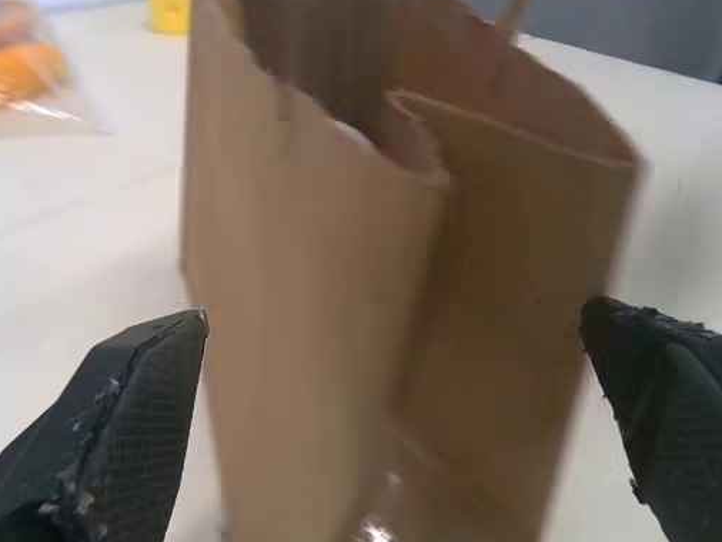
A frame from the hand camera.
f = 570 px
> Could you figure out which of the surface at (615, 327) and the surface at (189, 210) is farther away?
surface at (189, 210)
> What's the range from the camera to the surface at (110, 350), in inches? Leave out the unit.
3.0
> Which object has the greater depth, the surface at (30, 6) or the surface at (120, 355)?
surface at (30, 6)
